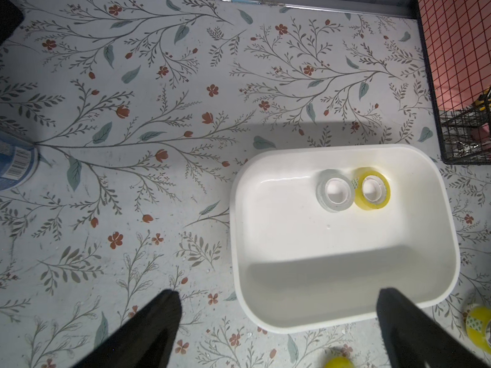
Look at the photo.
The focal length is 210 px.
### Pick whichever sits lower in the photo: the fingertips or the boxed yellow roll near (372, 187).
the fingertips

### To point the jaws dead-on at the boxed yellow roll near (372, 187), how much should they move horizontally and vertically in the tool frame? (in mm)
133 right / 51 down

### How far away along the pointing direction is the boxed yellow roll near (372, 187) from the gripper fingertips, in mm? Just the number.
193

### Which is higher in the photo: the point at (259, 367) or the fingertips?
the fingertips

